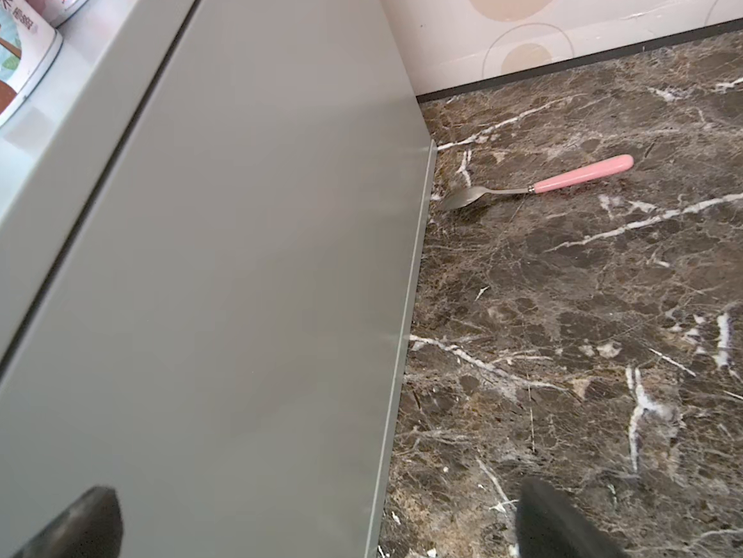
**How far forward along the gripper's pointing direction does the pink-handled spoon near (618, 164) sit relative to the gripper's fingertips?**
32.6 centimeters

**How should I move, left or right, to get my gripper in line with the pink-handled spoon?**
right

